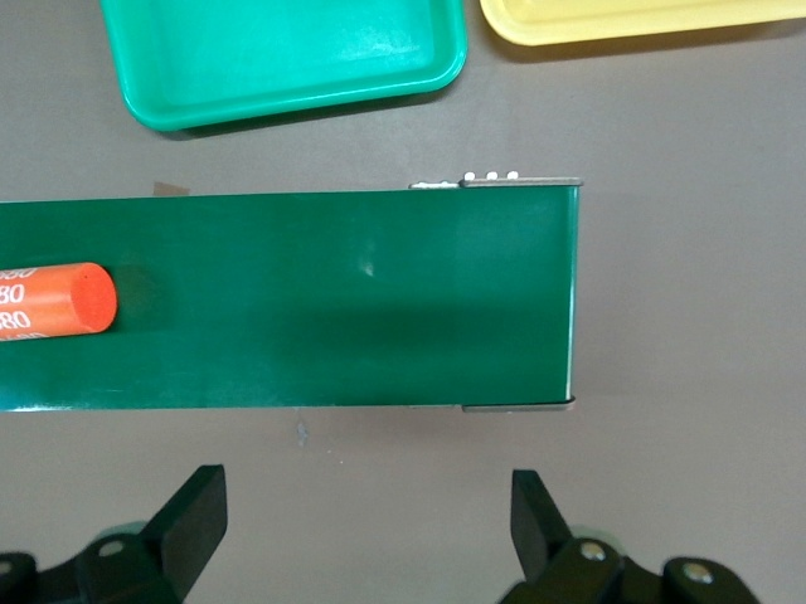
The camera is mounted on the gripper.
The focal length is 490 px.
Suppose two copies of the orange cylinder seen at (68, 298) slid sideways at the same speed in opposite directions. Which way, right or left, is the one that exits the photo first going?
left
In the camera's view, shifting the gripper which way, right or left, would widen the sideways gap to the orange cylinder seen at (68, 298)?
right
